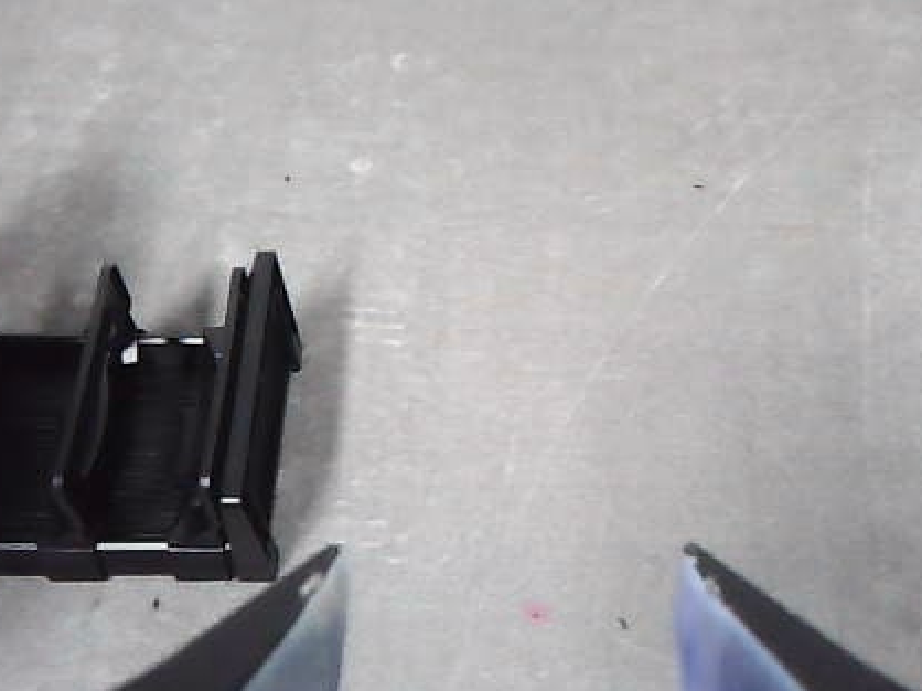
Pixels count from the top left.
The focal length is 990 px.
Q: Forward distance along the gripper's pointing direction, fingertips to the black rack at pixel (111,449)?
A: 28.5 centimeters
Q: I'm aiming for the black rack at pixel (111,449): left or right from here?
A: Left
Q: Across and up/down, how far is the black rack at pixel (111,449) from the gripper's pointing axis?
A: Left by 17.7 centimeters, then down by 11.6 centimeters
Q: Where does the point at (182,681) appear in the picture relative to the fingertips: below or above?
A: Below
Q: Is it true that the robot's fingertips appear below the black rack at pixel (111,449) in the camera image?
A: Yes
